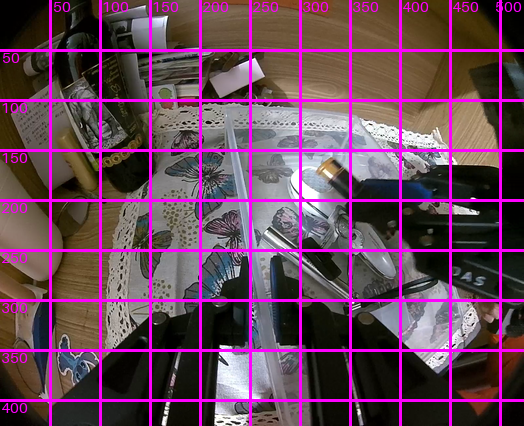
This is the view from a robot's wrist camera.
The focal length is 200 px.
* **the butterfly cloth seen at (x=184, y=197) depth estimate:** 20.7 cm
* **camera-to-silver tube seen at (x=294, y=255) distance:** 17.0 cm
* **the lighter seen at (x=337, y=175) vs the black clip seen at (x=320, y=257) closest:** the lighter
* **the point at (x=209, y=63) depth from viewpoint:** 19.8 cm
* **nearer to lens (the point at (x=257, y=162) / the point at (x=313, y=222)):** the point at (x=313, y=222)
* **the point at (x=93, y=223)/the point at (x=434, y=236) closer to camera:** the point at (x=434, y=236)
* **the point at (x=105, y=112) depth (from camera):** 12.8 cm
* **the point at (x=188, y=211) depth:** 19.8 cm
